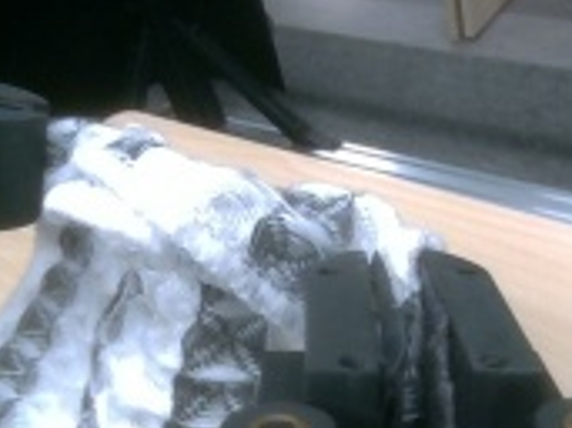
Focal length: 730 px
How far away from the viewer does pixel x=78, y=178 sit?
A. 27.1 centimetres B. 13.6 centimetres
B
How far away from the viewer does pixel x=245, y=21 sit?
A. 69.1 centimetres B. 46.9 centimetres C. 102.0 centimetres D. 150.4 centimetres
D
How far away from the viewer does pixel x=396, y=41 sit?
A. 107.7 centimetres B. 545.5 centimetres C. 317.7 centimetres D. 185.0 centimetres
D
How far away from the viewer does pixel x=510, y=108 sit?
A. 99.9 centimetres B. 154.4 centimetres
B
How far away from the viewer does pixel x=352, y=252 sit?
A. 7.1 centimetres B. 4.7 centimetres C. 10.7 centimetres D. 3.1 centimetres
C
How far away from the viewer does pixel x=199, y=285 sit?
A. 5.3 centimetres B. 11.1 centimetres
B
